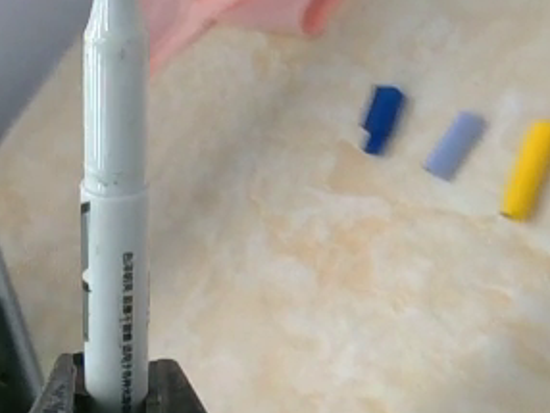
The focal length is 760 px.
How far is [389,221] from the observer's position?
0.375 metres

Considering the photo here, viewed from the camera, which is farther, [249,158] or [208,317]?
[249,158]

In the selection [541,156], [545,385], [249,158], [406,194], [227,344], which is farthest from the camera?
[249,158]

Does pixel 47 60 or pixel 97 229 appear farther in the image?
pixel 47 60

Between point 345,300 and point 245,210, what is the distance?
0.093 m

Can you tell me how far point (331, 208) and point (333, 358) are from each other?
79 millimetres

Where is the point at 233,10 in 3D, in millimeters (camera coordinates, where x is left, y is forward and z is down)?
(29, 506, -128)

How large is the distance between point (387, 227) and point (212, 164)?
136 mm

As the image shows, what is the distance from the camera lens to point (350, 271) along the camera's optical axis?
376 mm

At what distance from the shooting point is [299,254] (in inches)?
15.71

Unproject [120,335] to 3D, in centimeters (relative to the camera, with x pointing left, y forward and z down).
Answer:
(2.3, 10.9, 1.9)

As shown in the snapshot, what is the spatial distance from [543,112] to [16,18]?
19.21 inches

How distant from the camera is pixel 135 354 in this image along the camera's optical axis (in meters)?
0.112

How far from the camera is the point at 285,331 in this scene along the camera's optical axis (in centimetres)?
38.5

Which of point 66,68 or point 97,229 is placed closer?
point 97,229

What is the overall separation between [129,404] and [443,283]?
0.250 m

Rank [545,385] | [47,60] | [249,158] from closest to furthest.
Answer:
[545,385] < [249,158] < [47,60]

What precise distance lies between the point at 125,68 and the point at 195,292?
342mm

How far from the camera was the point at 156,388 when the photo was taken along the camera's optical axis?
118 millimetres

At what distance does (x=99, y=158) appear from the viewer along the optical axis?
103 millimetres

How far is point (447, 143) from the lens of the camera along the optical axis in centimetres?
36.0

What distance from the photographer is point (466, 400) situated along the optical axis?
12.49 inches

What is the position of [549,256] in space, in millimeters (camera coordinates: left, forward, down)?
(-108, 323, 21)
